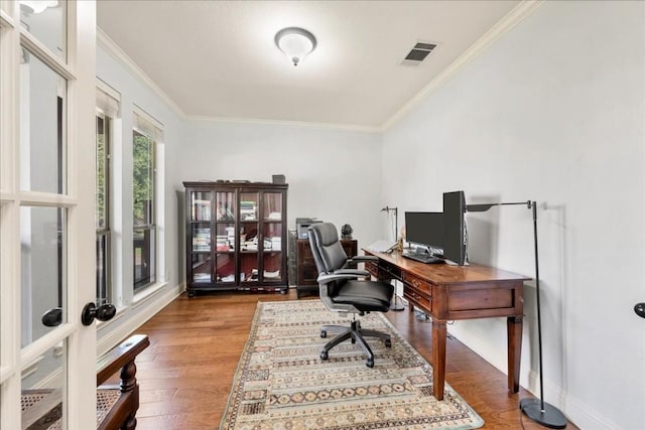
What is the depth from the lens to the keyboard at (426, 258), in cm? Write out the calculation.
Edge pixels: (402, 256), (444, 260)
Physical span across the view ≈ 35.6 cm
Apparent span = √((444 − 402)² + (260 − 256)²) = 42 px
Focal length ≈ 280 px
Distance from the camera = focal length × physical span ÷ apparent span = 280 × 35.6 ÷ 42 = 237.3 cm
